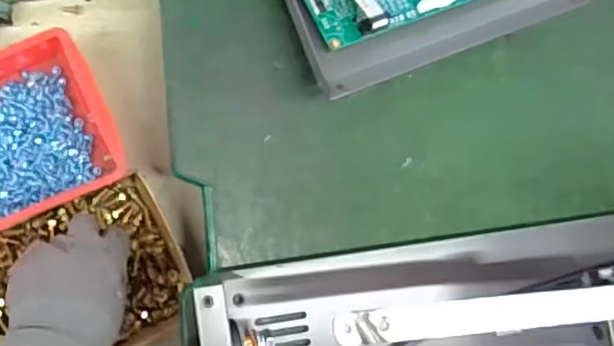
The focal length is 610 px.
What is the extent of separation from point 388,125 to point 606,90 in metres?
0.20

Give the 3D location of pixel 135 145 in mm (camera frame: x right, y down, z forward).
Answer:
(-155, -25, 531)

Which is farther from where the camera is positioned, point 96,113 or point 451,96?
point 451,96

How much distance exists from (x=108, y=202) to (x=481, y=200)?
11.95 inches

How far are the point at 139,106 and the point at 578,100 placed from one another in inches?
14.65

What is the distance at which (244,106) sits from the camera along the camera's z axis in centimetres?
47.2

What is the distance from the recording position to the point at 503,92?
1.789 feet

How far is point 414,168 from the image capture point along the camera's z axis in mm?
513

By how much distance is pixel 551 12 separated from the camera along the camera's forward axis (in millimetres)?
527

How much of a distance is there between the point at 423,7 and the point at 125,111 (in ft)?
0.85

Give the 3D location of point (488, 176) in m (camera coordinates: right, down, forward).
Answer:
(0.138, 0.002, 0.534)

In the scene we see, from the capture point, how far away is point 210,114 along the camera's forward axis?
46.3 cm

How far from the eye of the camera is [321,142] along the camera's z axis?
492 mm

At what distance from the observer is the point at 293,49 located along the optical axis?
48.7 centimetres

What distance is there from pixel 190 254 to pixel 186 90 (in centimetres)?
15.5

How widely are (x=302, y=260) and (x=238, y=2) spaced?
0.20 meters

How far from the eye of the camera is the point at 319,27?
1.506 ft

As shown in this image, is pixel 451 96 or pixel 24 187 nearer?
pixel 24 187

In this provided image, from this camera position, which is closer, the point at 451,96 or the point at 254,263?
the point at 254,263

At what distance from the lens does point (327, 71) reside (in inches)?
18.02

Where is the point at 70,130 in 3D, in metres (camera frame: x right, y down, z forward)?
(-0.205, -0.037, 0.498)
